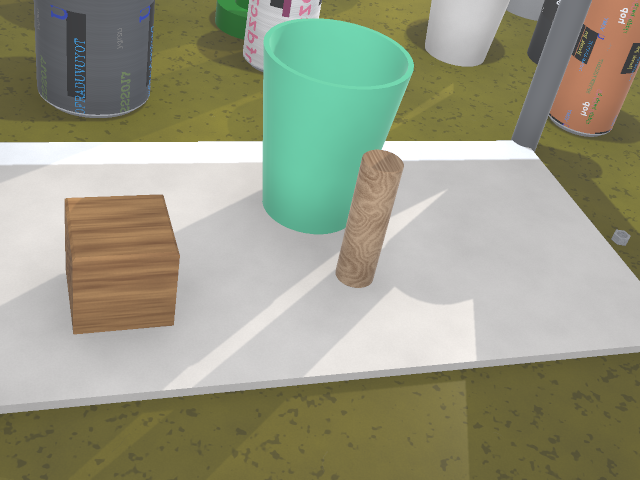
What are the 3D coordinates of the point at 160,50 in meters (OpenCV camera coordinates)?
(-0.121, -0.144, 0.646)

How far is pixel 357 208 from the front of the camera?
42.9cm

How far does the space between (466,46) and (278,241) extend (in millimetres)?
310

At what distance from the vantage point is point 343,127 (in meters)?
0.435

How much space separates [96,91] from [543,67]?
0.296 m

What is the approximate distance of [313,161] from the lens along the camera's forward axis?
452 mm

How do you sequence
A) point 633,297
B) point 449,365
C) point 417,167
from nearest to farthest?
point 449,365 → point 633,297 → point 417,167

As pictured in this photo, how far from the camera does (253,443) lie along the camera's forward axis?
372 mm

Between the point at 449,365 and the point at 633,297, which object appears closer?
the point at 449,365

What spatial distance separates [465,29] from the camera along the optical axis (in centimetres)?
69.1

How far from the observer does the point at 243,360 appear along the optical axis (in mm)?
402

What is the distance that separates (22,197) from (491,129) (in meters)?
0.341

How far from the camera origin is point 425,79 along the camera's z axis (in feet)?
2.241

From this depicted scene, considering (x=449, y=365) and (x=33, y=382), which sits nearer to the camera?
(x=33, y=382)

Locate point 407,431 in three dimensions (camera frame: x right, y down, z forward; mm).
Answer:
(40, 88, 392)

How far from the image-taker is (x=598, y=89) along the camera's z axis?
623mm

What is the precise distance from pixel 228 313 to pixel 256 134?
183 mm
